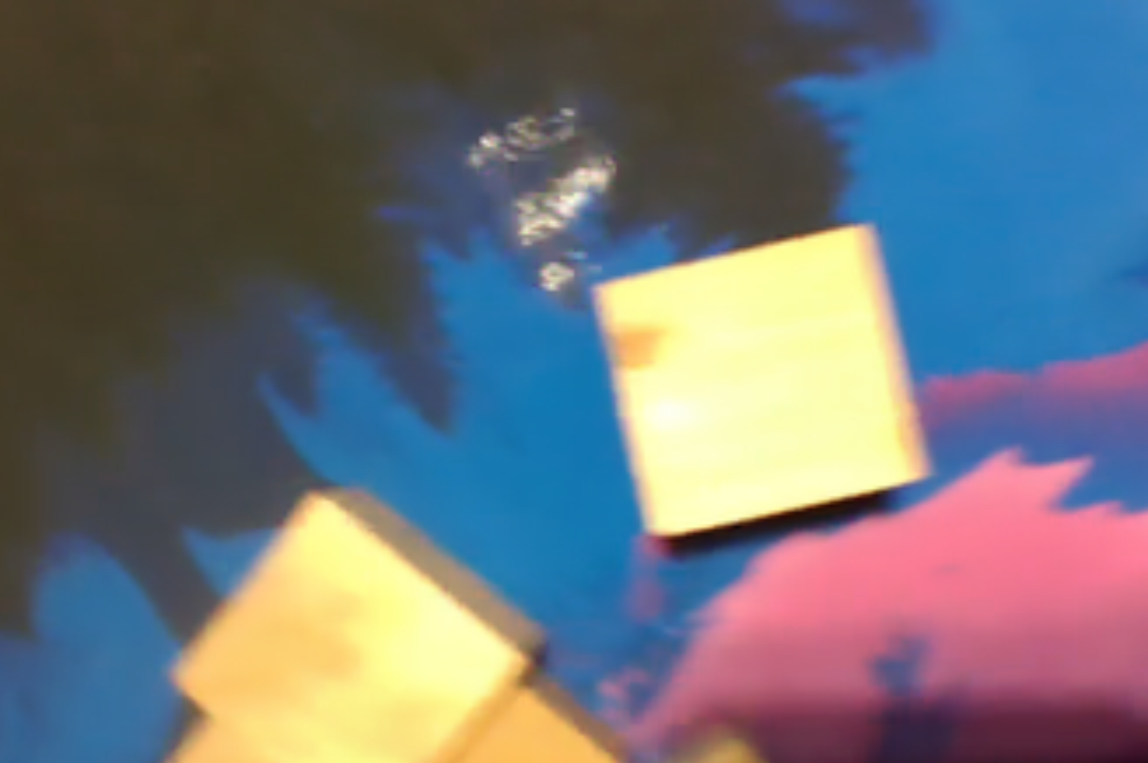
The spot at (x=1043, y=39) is 0.0 cm above the table.
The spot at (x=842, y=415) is 4.8 cm above the table.
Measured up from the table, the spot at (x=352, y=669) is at 4.8 cm.
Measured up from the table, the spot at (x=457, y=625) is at 4.8 cm.
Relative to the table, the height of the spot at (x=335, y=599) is 4.8 cm.
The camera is 34.8 cm above the table.
